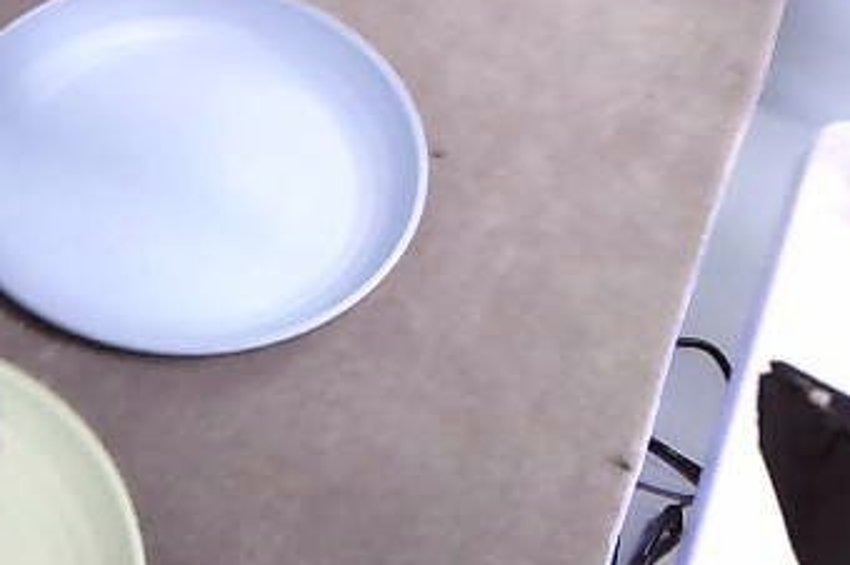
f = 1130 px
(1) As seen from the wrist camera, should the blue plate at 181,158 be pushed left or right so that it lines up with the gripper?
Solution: right
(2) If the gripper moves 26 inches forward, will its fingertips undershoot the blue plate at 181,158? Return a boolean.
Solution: false
